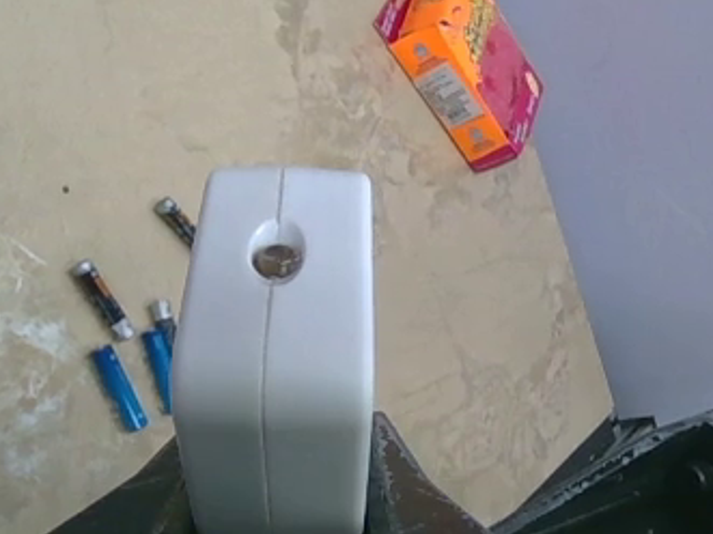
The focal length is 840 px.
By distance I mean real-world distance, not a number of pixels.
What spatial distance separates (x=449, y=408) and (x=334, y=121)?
0.22 metres

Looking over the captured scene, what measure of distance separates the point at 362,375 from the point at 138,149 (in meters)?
0.38

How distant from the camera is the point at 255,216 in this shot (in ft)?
0.30

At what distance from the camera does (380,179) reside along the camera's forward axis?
0.59m

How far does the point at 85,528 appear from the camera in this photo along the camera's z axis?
8.7 centimetres

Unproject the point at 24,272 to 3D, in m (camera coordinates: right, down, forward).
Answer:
(-0.149, 0.003, 0.374)

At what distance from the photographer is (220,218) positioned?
0.09 metres

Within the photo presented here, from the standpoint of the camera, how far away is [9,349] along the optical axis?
0.36 m

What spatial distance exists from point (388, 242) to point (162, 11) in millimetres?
215

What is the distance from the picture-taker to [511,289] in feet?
2.28

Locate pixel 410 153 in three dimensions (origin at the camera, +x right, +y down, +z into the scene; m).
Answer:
(0.040, -0.084, 0.627)

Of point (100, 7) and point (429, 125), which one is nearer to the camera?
point (100, 7)

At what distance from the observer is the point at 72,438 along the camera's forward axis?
0.37 meters

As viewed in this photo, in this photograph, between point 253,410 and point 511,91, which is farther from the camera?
point 511,91

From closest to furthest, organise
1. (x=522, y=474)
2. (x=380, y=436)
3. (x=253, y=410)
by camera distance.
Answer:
(x=253, y=410) → (x=380, y=436) → (x=522, y=474)

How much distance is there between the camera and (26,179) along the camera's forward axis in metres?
0.39

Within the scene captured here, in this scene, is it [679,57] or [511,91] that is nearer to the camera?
[511,91]

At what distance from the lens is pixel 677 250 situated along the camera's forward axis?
773 millimetres

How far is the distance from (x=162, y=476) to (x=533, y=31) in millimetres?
774

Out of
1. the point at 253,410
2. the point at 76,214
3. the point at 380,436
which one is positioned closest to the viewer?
the point at 253,410

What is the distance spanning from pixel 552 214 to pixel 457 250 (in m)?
0.18

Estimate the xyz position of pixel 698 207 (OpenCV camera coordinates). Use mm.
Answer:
(306, -53, 753)

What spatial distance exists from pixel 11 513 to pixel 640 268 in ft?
2.03
